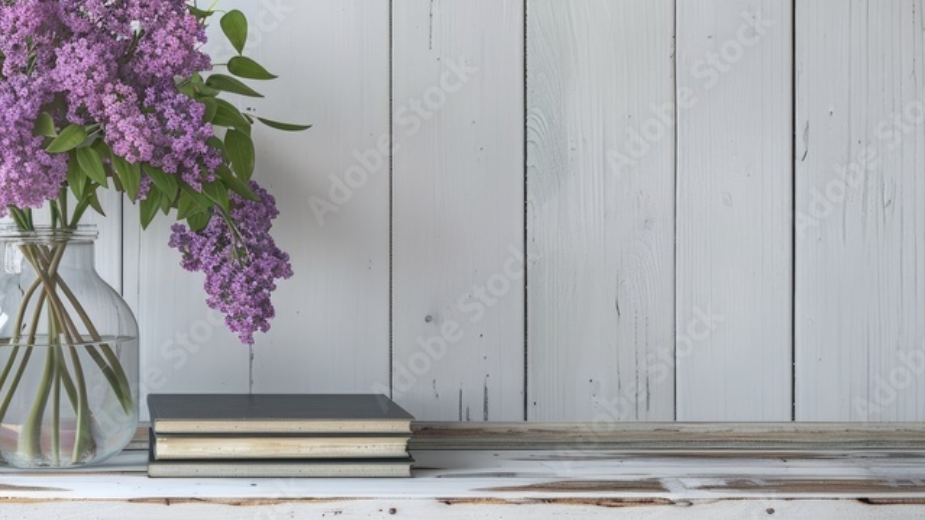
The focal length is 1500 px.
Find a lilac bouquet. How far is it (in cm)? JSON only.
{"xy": [68, 109], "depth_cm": 111.4}
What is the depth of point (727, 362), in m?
1.345
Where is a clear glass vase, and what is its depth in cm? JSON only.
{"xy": [42, 355], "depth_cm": 117.0}
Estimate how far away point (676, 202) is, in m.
1.345
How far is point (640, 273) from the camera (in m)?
1.344
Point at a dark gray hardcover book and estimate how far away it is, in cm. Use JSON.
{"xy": [277, 414], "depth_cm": 118.8}
